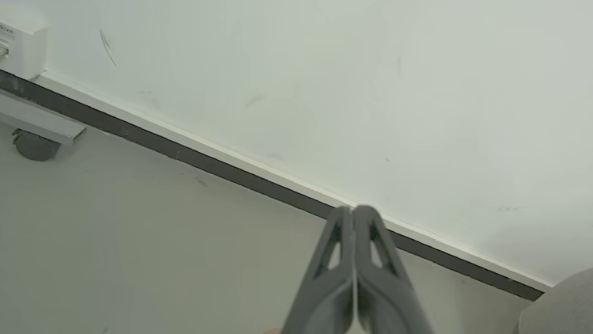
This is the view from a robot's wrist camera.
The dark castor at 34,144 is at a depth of 0.667 meters.
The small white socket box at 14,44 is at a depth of 0.685 meters.
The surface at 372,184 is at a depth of 0.780 meters.
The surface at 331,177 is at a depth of 0.787 meters.
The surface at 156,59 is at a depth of 0.710 meters.
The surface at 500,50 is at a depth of 0.603 meters.
